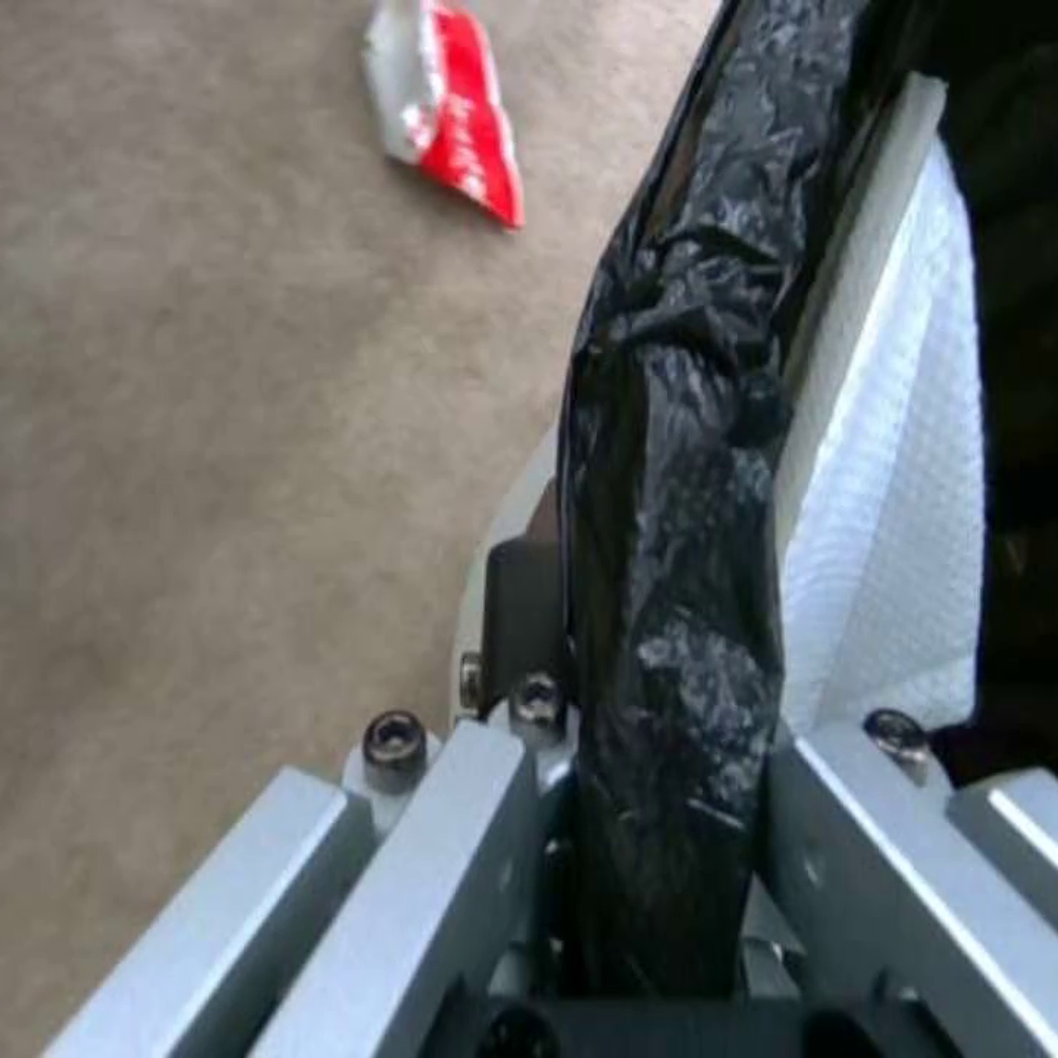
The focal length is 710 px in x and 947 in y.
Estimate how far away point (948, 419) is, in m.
0.149
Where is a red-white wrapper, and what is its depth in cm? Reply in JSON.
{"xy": [445, 109], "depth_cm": 53.3}
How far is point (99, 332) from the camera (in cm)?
42.9
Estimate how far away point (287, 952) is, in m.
0.077
